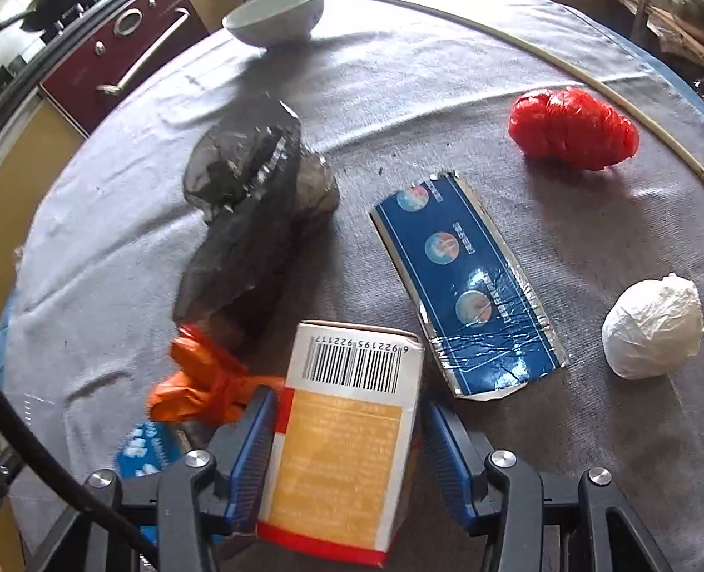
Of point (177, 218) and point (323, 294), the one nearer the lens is point (323, 294).
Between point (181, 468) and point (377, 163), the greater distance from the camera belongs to point (377, 163).
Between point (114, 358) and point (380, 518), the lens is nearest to point (380, 518).
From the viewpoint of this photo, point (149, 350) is 189 millimetres away.
